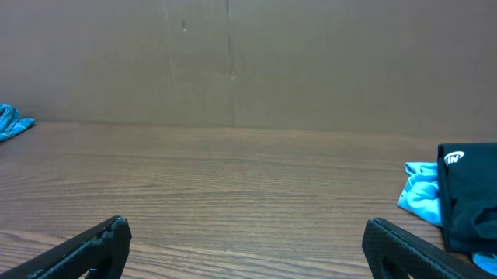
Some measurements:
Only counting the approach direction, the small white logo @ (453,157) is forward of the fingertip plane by twenty-three centimetres.
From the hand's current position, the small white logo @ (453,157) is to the right.
